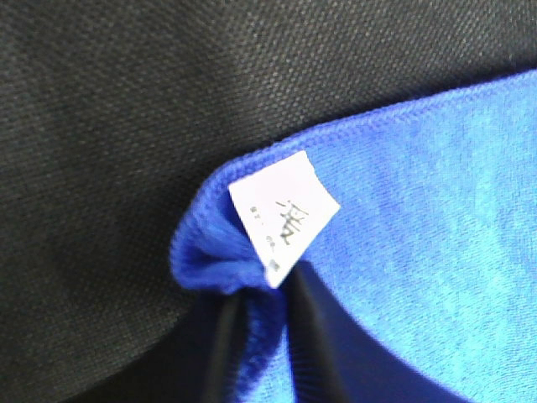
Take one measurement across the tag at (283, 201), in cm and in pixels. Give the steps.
True size ≈ 2.4 cm
Edges: (267, 167), (305, 248)
Size in the image = √((305 - 267)² + (248 - 167)²) = 89 px
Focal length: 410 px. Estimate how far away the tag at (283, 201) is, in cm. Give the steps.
Depth = focal length · true size / size in the image = 410 · 2.4 / 89 = 11.1 cm
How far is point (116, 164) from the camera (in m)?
0.103
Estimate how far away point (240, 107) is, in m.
0.110
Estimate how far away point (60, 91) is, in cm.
9.7
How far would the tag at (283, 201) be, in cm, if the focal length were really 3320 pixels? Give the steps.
Depth = focal length · true size / size in the image = 3320 · 2.4 / 89 = 89.5 cm
